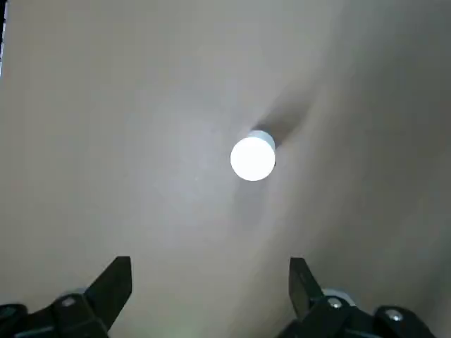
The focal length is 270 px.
Q: lateral offset of the oil pot @ 253,157 from the end effector's fingertips. Measure in millimeters. Reply in plain English.

40 millimetres to the right to line up with the oil pot @ 253,157.

What's the image-vertical offset of the oil pot @ 253,157 from the gripper's line in the wrist camera, in millimeters? Tell me briefly.

Just 44 millimetres up.

